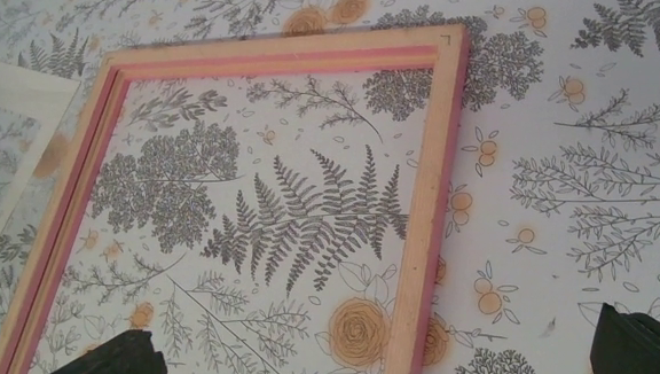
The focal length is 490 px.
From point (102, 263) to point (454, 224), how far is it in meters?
0.28

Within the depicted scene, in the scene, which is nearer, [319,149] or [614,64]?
[614,64]

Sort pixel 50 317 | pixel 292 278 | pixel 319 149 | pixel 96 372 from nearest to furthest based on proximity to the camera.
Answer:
pixel 96 372, pixel 292 278, pixel 319 149, pixel 50 317

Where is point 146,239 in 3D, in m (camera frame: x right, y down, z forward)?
(-0.142, 0.040, 0.395)

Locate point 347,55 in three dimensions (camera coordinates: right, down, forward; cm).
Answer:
(1.3, -9.2, 34.4)

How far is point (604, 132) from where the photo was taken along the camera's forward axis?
265 millimetres

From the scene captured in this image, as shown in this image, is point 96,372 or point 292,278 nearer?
point 96,372

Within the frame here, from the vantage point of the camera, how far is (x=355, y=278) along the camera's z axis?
30.5 centimetres

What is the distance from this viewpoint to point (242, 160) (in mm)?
378

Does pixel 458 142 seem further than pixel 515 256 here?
Yes

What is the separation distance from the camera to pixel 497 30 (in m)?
0.32

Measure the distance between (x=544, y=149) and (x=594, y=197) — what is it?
0.128ft

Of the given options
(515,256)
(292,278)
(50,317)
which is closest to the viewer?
(515,256)

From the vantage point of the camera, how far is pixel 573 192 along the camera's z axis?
0.26 metres

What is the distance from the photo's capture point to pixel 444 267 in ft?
0.93

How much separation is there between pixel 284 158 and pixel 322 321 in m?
0.12

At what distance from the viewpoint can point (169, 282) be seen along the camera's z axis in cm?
37.1

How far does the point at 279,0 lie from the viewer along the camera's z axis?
417 mm

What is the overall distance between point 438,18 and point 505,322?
0.21 m

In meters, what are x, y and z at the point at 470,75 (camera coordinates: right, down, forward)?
(0.092, -0.073, 0.314)

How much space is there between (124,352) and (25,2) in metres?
0.67

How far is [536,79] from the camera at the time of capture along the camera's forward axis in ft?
0.96

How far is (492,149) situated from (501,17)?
0.311ft
